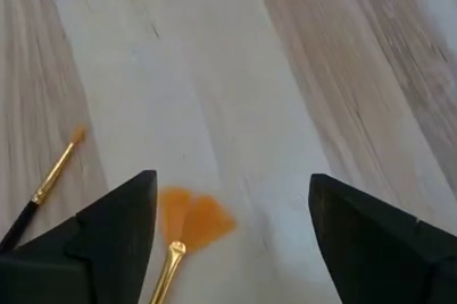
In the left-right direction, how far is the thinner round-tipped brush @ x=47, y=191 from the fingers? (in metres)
0.070 metres to the left.
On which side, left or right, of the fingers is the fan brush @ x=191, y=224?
Left.
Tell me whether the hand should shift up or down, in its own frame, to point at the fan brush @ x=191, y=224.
Down.
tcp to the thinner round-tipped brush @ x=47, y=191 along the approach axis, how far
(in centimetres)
2.9 centimetres.
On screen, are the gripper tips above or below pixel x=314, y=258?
Above.
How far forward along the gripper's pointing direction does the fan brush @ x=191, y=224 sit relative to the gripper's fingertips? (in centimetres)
2.2 centimetres.
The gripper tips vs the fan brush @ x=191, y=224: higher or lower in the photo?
Higher.
